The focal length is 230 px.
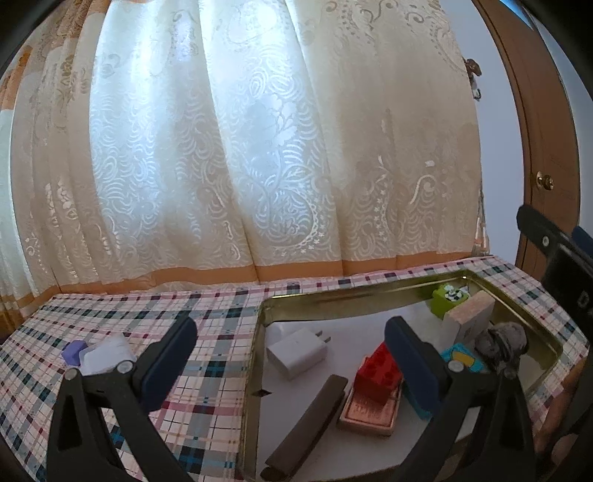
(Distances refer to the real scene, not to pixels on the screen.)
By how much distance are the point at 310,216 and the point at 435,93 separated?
0.315 metres

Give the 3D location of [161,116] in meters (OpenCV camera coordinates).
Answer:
(-0.221, -0.235, 0.289)

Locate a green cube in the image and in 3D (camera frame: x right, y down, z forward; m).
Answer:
(447,298), at (0.187, 0.053, 0.218)

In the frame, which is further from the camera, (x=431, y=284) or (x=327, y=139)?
(x=327, y=139)

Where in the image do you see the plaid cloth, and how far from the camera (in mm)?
(166,315), 313 mm

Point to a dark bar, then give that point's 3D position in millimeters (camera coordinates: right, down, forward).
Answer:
[307,419], at (12, 111, 123)

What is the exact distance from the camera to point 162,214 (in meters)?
0.365

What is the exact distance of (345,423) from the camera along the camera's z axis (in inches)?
4.94

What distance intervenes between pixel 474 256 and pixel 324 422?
48.5 centimetres

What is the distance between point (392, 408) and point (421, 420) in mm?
34

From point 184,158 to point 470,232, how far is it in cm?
54.9

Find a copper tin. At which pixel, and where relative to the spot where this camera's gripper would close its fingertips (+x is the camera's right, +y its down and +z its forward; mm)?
(370, 410), offset (60, 81, 0)

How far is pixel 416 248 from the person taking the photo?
1.213ft

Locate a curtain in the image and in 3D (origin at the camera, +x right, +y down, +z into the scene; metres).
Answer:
(241, 167), at (-0.073, -0.131, 0.320)

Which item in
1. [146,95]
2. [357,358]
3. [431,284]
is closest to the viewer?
[357,358]

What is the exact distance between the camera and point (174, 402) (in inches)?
6.52

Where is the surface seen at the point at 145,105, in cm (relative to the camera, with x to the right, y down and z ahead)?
(-27.3, -27.9, 29.3)

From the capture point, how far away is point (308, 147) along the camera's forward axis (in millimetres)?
298

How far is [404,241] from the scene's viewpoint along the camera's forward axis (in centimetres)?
36.7

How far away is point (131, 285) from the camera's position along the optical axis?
1.254 ft

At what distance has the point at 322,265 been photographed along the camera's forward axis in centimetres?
38.2

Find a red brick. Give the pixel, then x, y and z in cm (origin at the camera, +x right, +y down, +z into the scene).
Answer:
[377,376], at (6.4, 8.9, 13.9)

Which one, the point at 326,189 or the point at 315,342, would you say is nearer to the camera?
the point at 315,342
